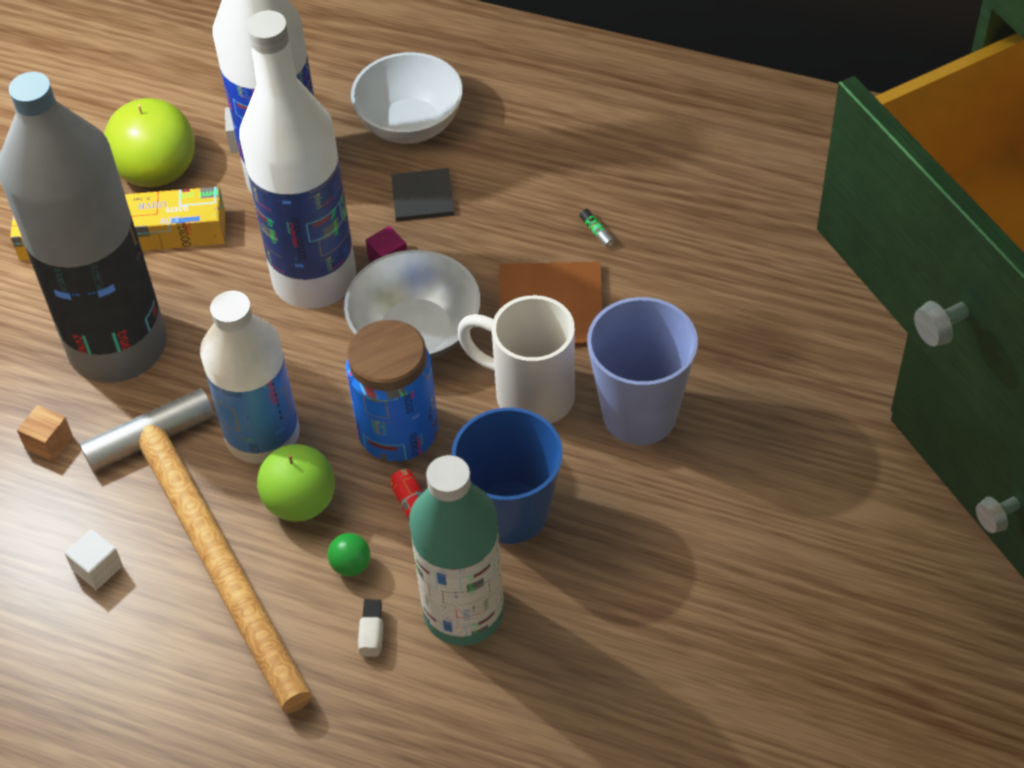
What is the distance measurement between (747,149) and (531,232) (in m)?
0.224

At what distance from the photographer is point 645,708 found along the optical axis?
1392 mm

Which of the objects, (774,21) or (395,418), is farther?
(774,21)

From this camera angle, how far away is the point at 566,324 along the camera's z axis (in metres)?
1.512

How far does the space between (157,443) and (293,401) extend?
0.383ft

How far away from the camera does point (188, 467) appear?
153.6cm

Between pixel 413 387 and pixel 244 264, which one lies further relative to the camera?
pixel 244 264

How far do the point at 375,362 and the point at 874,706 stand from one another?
0.464 m

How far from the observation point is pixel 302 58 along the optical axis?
1.590m

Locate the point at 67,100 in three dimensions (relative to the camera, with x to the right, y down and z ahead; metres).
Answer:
(-0.432, -0.275, 1.795)

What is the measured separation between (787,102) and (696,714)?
64.8 cm

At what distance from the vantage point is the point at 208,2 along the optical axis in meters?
1.870

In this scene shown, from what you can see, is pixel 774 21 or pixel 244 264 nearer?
pixel 244 264

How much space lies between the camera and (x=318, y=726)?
1.393 meters

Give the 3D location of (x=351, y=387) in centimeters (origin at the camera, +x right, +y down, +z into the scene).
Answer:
(-12.8, 0.3, 147.1)

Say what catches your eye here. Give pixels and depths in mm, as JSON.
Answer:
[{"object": "plug", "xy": [371, 628], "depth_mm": 1421}, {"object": "block", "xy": [93, 559], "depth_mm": 1452}]

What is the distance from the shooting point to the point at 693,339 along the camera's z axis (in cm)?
146.8

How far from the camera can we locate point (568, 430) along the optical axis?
1.544 m
